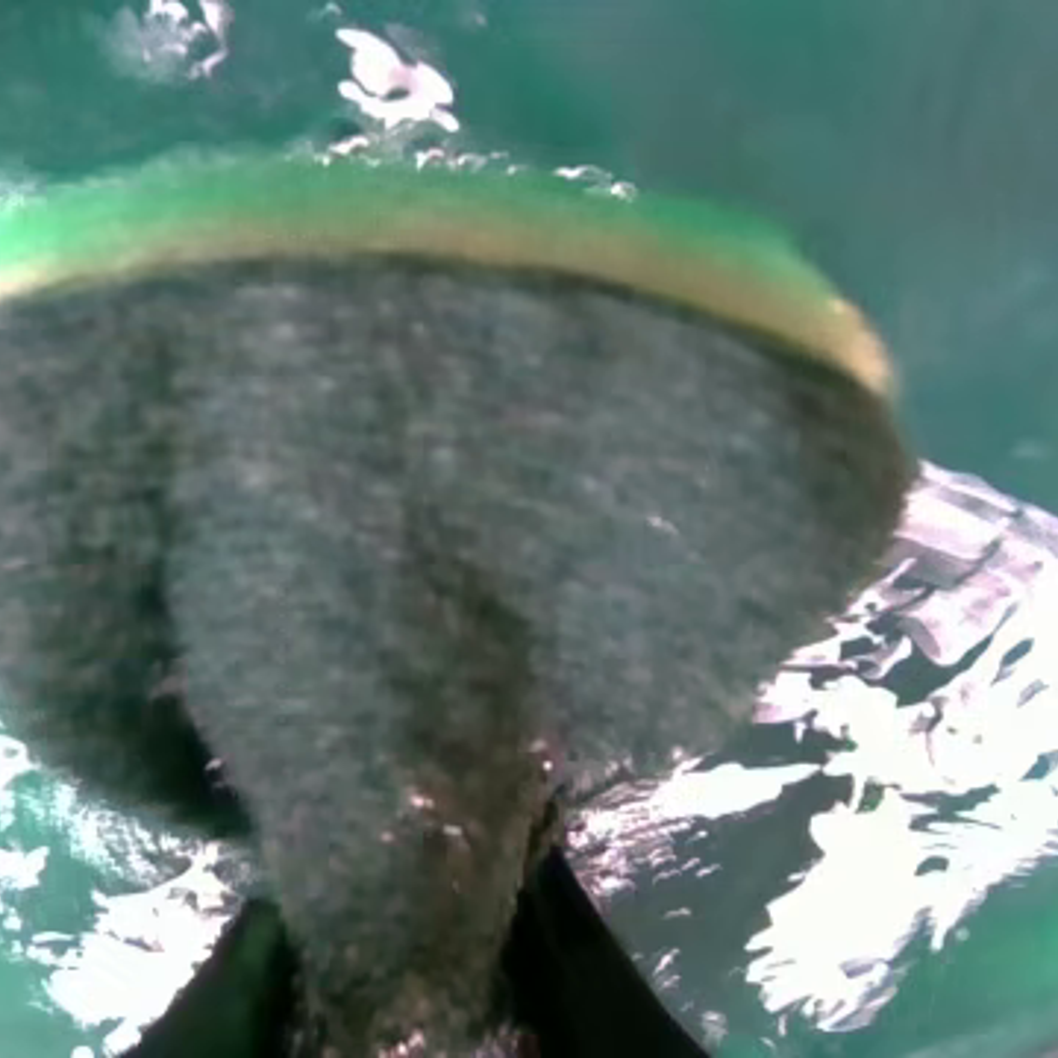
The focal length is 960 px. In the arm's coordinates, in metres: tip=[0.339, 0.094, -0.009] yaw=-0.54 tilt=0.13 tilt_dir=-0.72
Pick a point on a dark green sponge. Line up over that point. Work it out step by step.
Dark green sponge: at (386, 465)
Going straight down, the gripper lands at: (414, 865)
Offset right in the picture ~ -0.003 m
Offset up in the picture ~ 0.046 m
Picture right, in the arm's axes = (cos(yaw), sin(yaw)) = (cos(-0.54), sin(-0.54)) = (0.858, -0.514)
Picture up, in the arm's axes = (-sin(yaw), cos(yaw)) = (0.514, 0.858)
Move = offset right * picture right + offset up * picture up = -0.003 * (0.858, -0.514) + 0.046 * (0.514, 0.858) = (0.021, 0.041) m
New position = tip + move = (0.339, 0.094) + (0.021, 0.041) = (0.360, 0.135) m
Length of the move = sqrt(0.021**2 + 0.041**2) = 0.046 m
Lined up to begin with (within 0.02 m)? 0.046 >= 0.02, so no
